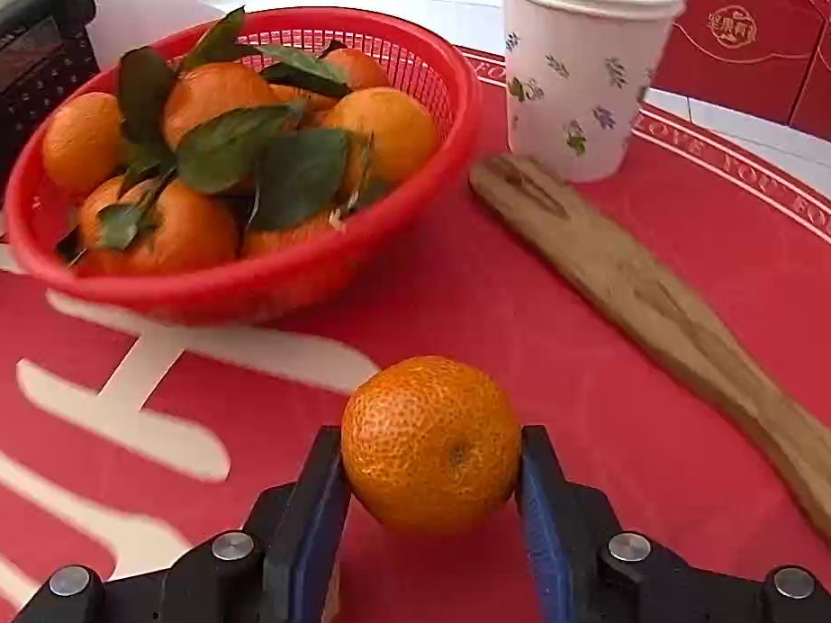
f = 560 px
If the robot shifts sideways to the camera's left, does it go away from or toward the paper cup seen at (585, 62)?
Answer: Away from
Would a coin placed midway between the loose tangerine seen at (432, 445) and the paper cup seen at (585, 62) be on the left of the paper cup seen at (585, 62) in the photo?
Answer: Yes
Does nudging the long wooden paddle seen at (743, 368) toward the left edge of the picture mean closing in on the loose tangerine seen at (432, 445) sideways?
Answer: Yes
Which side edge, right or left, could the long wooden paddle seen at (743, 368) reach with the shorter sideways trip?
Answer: Right
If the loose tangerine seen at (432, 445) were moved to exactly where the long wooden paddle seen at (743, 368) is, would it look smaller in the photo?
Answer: Yes
